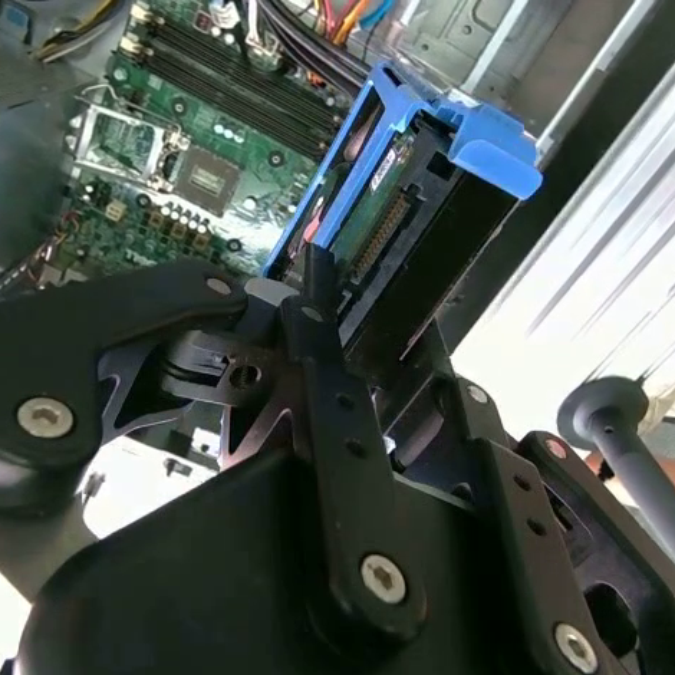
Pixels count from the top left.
What's the depth of the small square chip located at (207,178) in this frame? Give it in m. Approximately 0.413 m.
teleop here, will the small square chip located at (207,178) fit between the pads at 0.1 m open? Answer yes or no. Yes.
